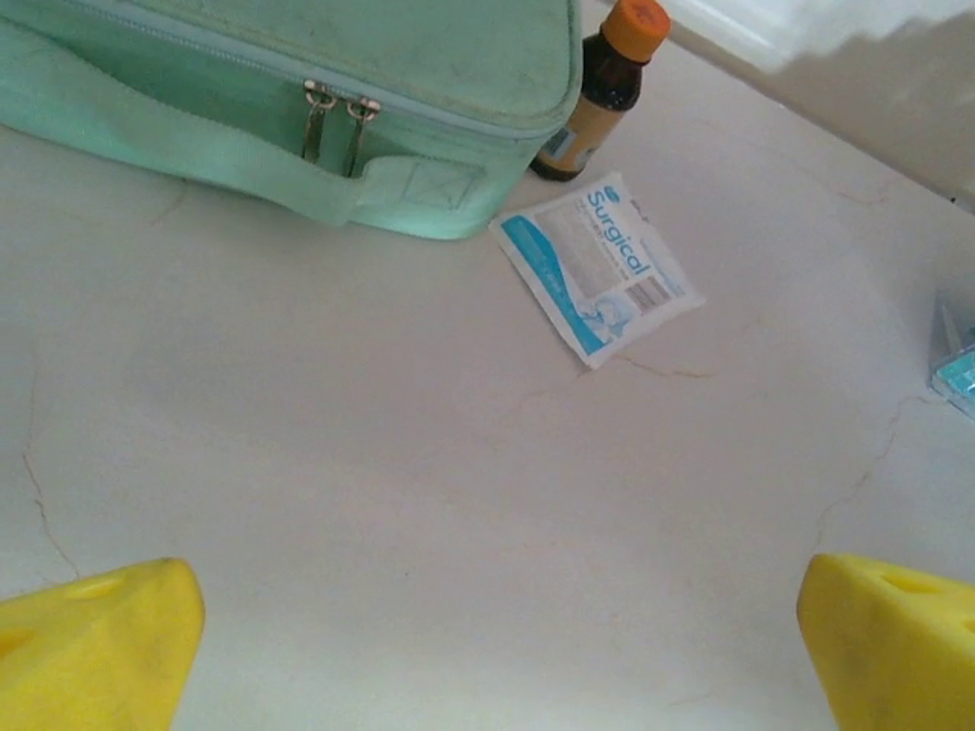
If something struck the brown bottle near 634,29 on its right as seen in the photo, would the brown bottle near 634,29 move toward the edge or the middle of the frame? The middle.
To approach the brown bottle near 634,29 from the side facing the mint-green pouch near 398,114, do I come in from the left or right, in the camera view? Left.
